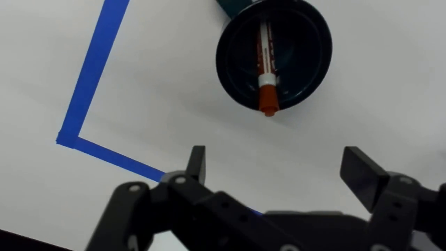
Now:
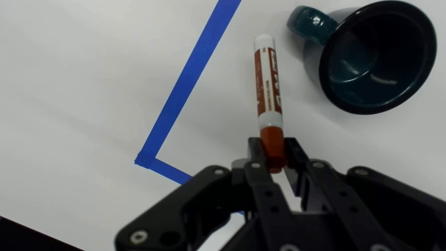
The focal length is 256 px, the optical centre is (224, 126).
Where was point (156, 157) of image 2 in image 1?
[80, 135]
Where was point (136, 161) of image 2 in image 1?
[57, 141]
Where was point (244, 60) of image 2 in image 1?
[160, 27]
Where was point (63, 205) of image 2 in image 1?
out of view
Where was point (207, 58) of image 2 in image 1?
[118, 25]
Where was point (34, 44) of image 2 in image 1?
out of view
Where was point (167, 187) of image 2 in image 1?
[97, 167]
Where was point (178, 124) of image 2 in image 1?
[97, 100]
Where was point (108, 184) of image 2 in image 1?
[31, 166]
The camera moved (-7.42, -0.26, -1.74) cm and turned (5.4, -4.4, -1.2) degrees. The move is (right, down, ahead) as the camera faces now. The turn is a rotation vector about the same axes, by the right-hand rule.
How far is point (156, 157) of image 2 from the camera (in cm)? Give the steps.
In image 1: (80, 135)
Lens distortion: small
Corrected for the turn = (80, 135) rotated by (-5.4, 4.4, 1.2) degrees = (104, 156)
Disparity in x = 104 - 156 = -52 px
Pixels from centre = 104 - 224 = -120 px
Depth = (focal length · move right - pixels from centre · move ahead) / disparity = (256 · (-7.42) - (-120) · (-1.74)) / (-52) = (-1899.52 - 208.8) / (-52) = -2108.32 / (-52) = 40.5 cm
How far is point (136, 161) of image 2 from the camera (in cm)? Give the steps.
In image 1: (57, 141)
Lens distortion: small
Corrected for the turn = (57, 141) rotated by (-5.4, 4.4, 1.2) degrees = (82, 161)
Disparity in x = 82 - 136 = -54 px
Pixels from centre = 82 - 224 = -142 px
Depth = (focal length · move right - pixels from centre · move ahead) / disparity = (256 · (-7.42) - (-142) · (-1.74)) / (-54) = (-1899.52 - 247.08) / (-54) = -2146.6 / (-54) = 39.8 cm
